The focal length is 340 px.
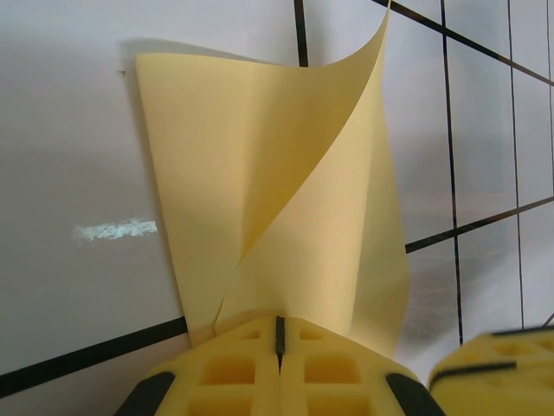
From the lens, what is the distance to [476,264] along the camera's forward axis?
19.0 cm

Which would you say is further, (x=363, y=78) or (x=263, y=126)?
(x=363, y=78)

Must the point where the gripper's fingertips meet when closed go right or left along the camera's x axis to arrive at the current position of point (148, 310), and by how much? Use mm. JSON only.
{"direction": "left", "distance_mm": 30}

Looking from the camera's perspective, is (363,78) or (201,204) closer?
(201,204)

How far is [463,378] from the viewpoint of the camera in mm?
88

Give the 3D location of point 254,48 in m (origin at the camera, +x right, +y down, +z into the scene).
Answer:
(-0.006, -0.045, 0.094)

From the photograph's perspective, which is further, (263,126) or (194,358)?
(263,126)

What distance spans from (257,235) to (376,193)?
0.186ft

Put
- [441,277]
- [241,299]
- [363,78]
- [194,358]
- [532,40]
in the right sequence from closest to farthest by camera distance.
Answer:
[194,358] < [241,299] < [363,78] < [441,277] < [532,40]

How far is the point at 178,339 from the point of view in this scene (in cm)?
8.0

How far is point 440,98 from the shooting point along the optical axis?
164mm

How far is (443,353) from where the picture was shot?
0.165 meters

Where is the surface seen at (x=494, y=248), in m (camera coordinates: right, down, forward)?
(0.135, 0.023, 0.208)

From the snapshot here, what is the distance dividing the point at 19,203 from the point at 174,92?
0.039m

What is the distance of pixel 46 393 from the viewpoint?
2.51 inches

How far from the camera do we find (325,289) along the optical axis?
10.8cm

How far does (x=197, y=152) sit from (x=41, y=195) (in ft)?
0.111

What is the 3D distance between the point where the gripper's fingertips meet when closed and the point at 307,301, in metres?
0.014

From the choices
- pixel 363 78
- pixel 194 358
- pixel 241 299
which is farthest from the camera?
pixel 363 78

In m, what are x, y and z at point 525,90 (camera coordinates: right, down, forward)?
(0.184, -0.088, 0.250)

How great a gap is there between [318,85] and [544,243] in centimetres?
27.7

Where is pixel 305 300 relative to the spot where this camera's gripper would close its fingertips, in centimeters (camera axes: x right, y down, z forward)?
(0.7, -0.7, 0.8)

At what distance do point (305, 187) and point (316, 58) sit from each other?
0.043 m

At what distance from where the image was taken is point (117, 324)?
2.82 inches

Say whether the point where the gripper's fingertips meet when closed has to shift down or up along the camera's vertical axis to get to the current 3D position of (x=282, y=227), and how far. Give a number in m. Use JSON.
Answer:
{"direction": "up", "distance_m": 0.029}

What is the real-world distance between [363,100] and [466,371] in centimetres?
9.1

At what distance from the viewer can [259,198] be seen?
0.094 metres
